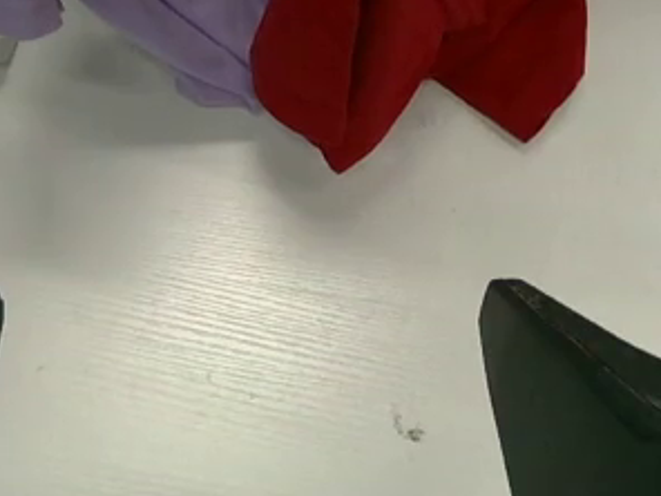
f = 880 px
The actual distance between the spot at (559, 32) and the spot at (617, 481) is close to 496 millimeters.
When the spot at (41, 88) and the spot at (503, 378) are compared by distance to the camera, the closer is the spot at (503, 378).
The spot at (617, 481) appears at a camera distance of 95 millimeters.
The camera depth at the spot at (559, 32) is 551 millimeters.
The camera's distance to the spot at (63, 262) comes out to 477 millimeters.
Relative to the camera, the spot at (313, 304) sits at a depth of 478 millimeters.
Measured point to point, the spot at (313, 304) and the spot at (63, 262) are 140 millimeters apart.
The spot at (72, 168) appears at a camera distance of 499 millimeters.
